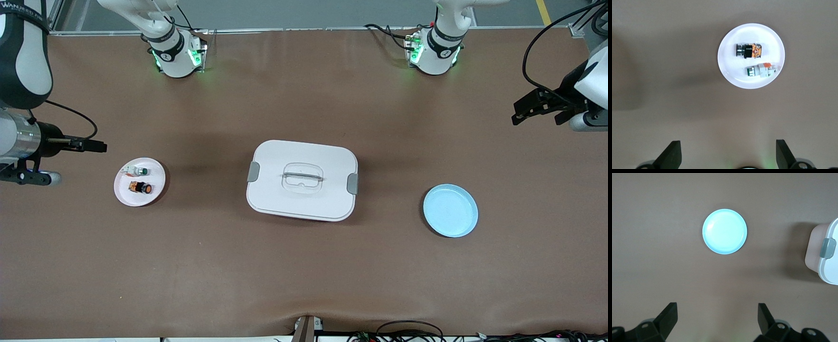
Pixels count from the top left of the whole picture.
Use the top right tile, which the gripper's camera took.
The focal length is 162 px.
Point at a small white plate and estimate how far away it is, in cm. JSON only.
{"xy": [729, 67], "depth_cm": 46.9}
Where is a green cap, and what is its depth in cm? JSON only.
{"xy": [759, 70], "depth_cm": 44.2}
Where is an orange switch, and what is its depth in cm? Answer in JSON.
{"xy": [748, 50], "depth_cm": 42.6}
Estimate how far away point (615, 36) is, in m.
0.429
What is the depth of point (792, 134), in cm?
58.7
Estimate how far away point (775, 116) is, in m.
0.551
